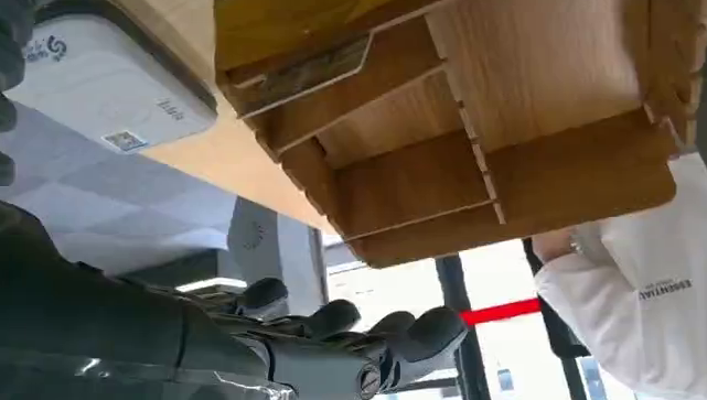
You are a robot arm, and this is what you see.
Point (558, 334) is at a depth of 47.7 inches.
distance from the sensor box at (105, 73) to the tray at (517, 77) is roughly 9.2 inches
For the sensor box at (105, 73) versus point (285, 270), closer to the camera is the sensor box at (105, 73).
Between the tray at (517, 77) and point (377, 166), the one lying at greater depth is point (377, 166).
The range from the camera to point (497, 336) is 138.8 inches.
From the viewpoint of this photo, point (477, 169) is 11.6 inches away.
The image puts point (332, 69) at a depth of 7.3 inches.
